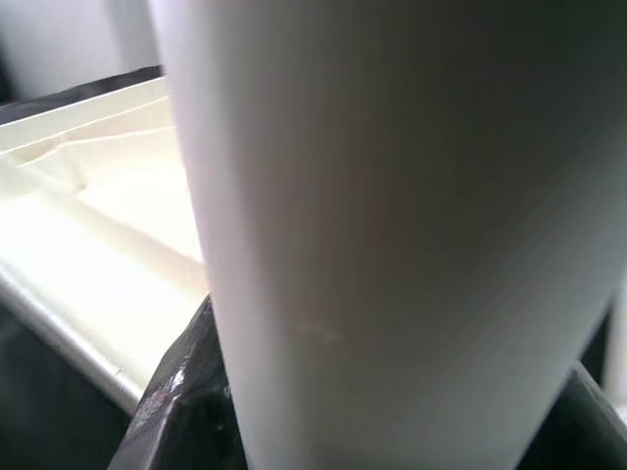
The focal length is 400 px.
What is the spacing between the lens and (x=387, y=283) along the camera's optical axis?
0.170 feet

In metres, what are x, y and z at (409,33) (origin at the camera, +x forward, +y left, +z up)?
(0.039, -0.010, 0.020)

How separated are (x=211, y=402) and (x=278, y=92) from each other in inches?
1.84

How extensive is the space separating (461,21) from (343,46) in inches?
0.46

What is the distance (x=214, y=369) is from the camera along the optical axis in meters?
0.06

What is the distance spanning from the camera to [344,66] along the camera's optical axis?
4.2 cm

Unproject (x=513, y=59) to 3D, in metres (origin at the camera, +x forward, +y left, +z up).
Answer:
(0.041, -0.020, 0.018)

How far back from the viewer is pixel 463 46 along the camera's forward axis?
0.04 meters

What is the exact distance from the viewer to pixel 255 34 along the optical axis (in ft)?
0.14

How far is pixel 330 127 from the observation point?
4.5cm

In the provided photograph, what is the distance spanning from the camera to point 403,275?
0.05m

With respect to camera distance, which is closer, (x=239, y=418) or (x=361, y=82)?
(x=361, y=82)

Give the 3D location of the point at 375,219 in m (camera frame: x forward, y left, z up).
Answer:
(0.048, -0.007, 0.002)

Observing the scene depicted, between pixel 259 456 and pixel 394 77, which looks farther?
pixel 259 456

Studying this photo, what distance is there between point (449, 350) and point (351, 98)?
37 millimetres

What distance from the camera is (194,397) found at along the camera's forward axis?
61mm

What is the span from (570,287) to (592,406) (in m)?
0.02

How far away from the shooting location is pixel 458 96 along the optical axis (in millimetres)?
42

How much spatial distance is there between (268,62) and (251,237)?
2.2 cm

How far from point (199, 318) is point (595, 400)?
0.07 meters
